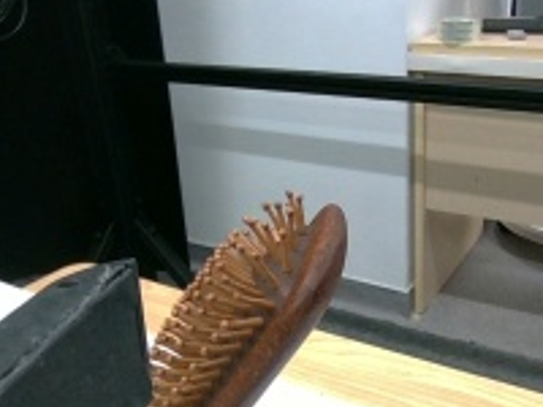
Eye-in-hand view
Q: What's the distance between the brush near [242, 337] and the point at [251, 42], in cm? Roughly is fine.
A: The segment joining the brush near [242, 337] and the point at [251, 42] has a length of 146 cm.
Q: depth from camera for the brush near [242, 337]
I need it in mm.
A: Looking through the camera, the brush near [242, 337] is about 193 mm away.
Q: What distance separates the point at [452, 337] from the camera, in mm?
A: The camera sees the point at [452, 337] at a depth of 1496 mm.
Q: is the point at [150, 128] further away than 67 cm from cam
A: Yes
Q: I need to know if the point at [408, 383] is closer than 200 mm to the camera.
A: No
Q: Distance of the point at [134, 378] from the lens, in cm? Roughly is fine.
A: The camera is separated from the point at [134, 378] by 9 cm.
